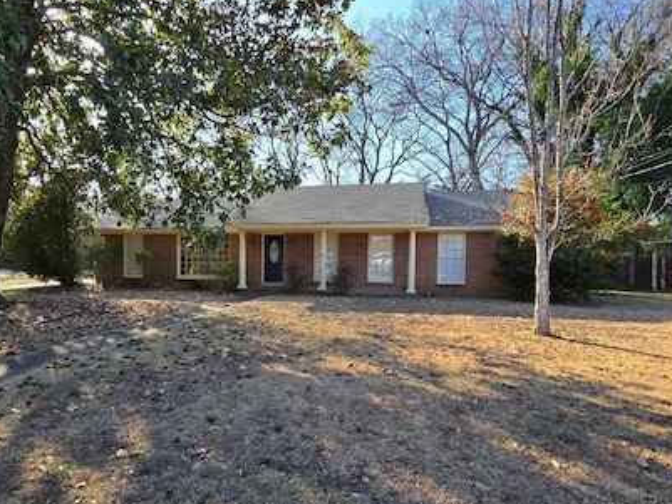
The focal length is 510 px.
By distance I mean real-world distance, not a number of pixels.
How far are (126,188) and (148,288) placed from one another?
7.92 meters

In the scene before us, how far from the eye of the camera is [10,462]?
3317 millimetres

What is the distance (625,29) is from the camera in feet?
32.3

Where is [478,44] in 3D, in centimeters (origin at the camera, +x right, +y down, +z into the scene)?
(651, -966, 2505)

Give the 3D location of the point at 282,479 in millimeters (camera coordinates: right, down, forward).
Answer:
(-358, 1485, 3226)

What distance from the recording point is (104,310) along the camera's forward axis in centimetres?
1047

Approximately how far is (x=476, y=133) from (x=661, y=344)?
2564cm

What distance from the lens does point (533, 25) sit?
30.0 feet

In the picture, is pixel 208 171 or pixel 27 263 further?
pixel 27 263

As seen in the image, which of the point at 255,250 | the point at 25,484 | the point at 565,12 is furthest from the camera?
the point at 255,250

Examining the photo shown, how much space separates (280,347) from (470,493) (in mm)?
4243

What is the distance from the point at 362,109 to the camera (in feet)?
108

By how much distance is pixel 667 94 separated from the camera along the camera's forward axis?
22528 millimetres

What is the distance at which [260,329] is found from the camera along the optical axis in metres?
8.63

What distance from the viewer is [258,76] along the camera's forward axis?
741cm

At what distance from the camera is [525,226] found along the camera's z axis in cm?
1241

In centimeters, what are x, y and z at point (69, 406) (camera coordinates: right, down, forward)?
(-249, 144, 446)

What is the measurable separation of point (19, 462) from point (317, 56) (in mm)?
7315

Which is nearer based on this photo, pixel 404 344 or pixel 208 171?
pixel 404 344

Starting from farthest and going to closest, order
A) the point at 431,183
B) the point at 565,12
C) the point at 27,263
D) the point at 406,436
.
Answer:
the point at 431,183 → the point at 27,263 → the point at 565,12 → the point at 406,436

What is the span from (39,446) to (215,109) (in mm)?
5638

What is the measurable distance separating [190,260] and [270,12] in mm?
11756

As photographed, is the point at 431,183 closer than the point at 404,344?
No
